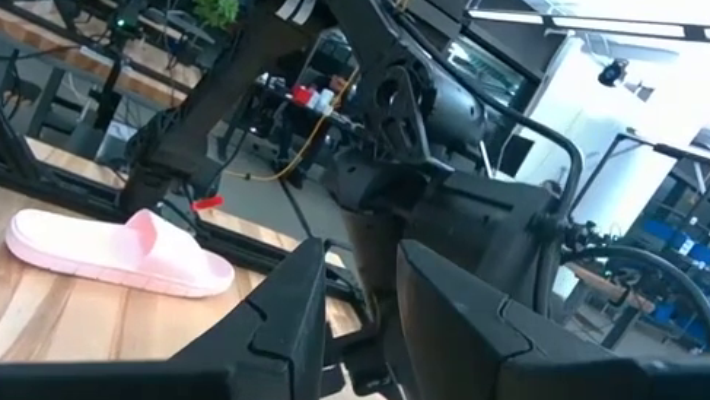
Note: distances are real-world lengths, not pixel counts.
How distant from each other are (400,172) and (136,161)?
1.452ft

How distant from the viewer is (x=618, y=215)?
14.078 ft

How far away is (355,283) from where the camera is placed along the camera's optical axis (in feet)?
2.652

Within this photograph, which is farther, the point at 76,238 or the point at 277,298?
the point at 76,238

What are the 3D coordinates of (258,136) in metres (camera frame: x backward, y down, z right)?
(-4.477, -0.610, -0.926)

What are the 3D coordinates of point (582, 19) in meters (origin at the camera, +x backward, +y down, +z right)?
(-4.393, -1.668, 2.098)

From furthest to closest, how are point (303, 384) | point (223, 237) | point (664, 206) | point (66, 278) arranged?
point (664, 206) > point (223, 237) > point (66, 278) > point (303, 384)

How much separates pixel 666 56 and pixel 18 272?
5529 millimetres

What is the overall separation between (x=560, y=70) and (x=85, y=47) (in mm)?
4636

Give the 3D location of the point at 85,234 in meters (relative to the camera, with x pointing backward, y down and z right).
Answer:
(-0.515, 0.039, -0.303)

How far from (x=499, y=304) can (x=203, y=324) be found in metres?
0.508

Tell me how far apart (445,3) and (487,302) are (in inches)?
201.91

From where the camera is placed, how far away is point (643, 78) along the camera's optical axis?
4.731 m

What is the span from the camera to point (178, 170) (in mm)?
616

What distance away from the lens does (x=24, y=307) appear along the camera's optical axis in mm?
410

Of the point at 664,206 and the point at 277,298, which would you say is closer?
the point at 277,298

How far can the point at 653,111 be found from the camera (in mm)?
4701

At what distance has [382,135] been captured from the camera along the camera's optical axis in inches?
11.46

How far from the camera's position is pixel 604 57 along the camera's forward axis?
484.3 cm

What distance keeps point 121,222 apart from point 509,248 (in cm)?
55.0

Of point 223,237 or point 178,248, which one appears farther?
point 223,237

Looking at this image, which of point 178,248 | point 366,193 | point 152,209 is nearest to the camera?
point 366,193

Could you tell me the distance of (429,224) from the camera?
0.260m
